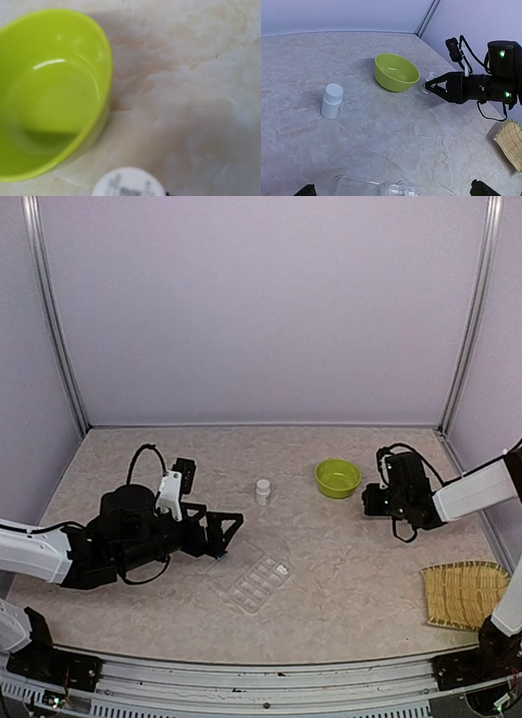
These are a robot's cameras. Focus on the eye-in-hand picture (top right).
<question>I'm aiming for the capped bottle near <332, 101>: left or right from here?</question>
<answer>left</answer>
